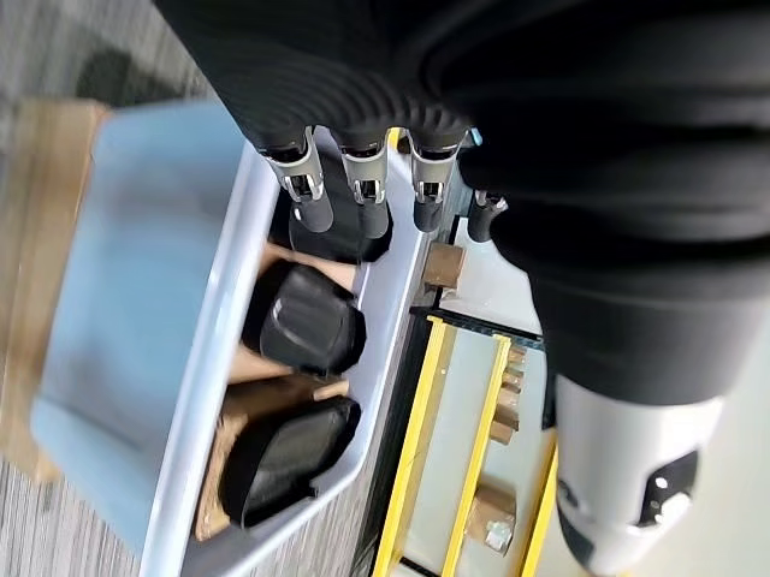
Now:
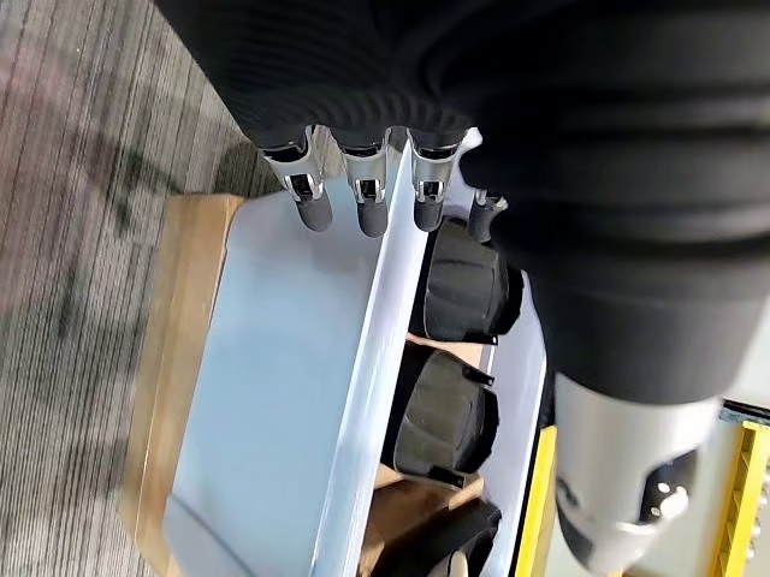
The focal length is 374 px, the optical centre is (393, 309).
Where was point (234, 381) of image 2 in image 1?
[103, 282]
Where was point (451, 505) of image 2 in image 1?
[316, 397]
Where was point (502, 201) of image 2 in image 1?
on the gripper
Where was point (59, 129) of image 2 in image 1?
out of view
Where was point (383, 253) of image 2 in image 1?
[240, 160]
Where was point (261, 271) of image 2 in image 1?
[130, 178]
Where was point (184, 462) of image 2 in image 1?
[52, 364]
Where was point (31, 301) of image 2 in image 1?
out of view
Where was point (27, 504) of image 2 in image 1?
out of view
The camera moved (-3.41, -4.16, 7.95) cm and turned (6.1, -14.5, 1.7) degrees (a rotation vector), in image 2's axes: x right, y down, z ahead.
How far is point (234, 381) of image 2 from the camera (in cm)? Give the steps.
Match in image 1: (103, 282)
Lens distortion: small
Corrected for the turn = (103, 282) rotated by (-6.1, 14.5, -1.7) degrees = (232, 329)
Parallax in y = 329 - 381 = -52 px
Pixels from centre = 329 - 309 = 20 px
Depth = (focal length × move down - pixels from centre × move ahead) / parallax = (374 × (-4.16) - 20 × 7.95) / (-52) = (-1555.84 - 159) / (-52) = -1714.84 / (-52) = 33.0 cm
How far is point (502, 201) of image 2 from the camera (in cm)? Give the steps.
Match in image 1: it moves with the camera, so can't triangulate
Depth ≈ 14.1 cm
